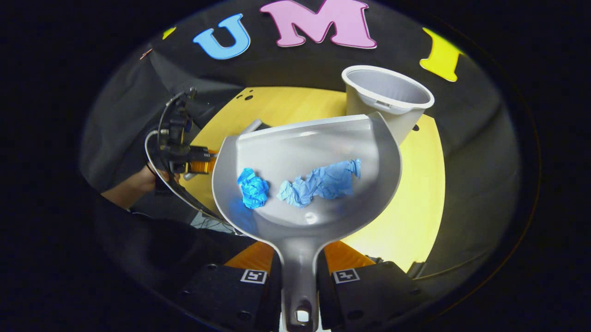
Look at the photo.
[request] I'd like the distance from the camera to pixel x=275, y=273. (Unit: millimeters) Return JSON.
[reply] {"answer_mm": 68}
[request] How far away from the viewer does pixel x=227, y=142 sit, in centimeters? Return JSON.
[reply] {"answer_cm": 18.3}
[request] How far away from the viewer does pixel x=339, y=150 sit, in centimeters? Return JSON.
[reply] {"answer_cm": 16.5}
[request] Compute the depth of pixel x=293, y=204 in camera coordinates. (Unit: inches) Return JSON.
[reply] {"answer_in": 6.1}
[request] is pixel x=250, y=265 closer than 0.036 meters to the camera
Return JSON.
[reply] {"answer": false}
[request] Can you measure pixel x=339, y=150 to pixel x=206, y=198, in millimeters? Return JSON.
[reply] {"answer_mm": 380}
